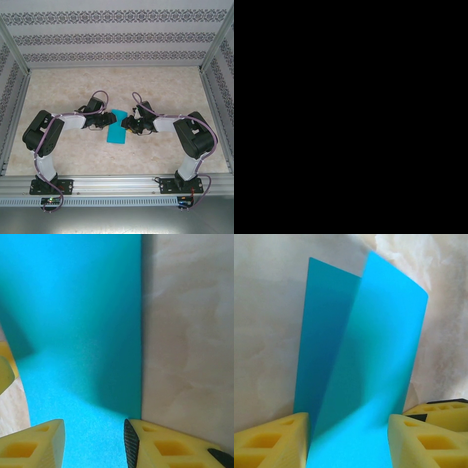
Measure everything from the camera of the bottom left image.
The camera is separated from the flat paper at pixel (x=75, y=323) by 0.098 meters.
With the gripper as reference, the flat paper at pixel (x=75, y=323) sits to the left.
In the gripper frame, the vertical correction needed to align with the flat paper at pixel (x=75, y=323) is 0.044 meters up.
